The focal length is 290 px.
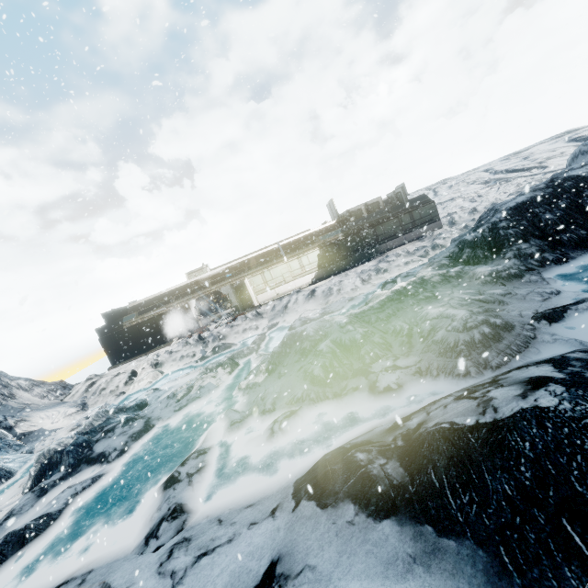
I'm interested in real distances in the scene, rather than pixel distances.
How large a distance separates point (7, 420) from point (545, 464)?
25715mm

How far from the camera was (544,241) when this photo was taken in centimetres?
1304

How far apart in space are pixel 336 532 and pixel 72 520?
8.72 m

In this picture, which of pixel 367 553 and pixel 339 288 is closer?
pixel 367 553

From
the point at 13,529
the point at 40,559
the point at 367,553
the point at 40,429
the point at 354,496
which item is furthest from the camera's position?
the point at 40,429

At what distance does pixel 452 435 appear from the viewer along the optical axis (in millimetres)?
4656

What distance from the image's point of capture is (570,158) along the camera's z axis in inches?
1097

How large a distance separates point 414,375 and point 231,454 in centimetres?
569

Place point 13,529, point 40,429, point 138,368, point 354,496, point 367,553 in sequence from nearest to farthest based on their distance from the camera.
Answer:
point 367,553 → point 354,496 → point 13,529 → point 40,429 → point 138,368

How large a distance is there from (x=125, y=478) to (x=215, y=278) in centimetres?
1987

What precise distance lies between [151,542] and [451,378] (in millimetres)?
7796

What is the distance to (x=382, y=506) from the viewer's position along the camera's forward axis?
4.41 m

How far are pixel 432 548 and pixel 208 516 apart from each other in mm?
4740

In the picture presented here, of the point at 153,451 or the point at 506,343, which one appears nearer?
the point at 506,343

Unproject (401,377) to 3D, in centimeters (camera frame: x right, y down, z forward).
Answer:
(303, 234, 826)

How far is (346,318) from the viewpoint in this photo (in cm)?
1151

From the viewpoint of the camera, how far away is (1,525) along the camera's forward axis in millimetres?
9172

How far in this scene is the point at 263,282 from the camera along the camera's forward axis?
26328mm

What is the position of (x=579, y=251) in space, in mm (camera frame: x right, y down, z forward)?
(11591, -1736, 11945)

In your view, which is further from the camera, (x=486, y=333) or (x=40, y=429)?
(x=40, y=429)

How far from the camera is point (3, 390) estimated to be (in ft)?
67.2

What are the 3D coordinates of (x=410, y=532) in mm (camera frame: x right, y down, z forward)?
(1548, 3176, 3916)

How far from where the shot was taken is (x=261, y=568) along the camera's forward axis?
4.44 meters
